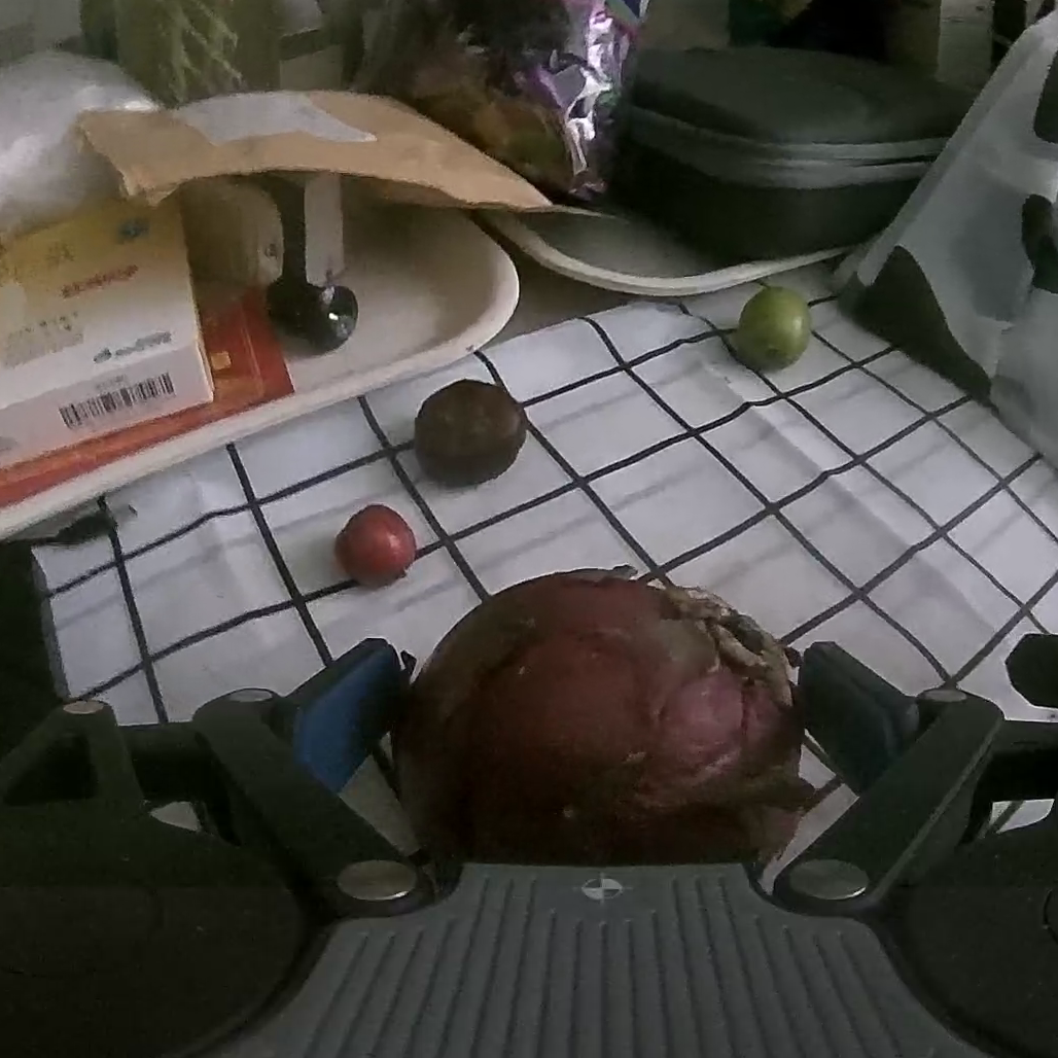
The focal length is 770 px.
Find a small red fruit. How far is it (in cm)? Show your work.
Pixel: (376, 544)
Edges: (344, 523), (407, 571)
Span in the image = √((407 - 344)² + (571 - 523)²) = 79 px
True span ≈ 2.1 cm
Depth = focal length × true span / span in the image = 770 × 2.1 / 79 = 20.5 cm
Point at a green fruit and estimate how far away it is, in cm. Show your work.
Pixel: (775, 326)
Edges: (742, 309), (803, 351)
Span in the image = √((803 - 742)² + (351 - 309)²) = 74 px
True span ≈ 2.9 cm
Depth = focal length × true span / span in the image = 770 × 2.9 / 74 = 30.2 cm
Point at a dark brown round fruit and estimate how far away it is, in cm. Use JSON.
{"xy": [471, 432], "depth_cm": 22.6}
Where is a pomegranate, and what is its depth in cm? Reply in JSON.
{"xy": [607, 718], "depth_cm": 11.2}
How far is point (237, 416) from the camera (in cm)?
21.9
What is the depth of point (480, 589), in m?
0.21
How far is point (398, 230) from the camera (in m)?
0.31
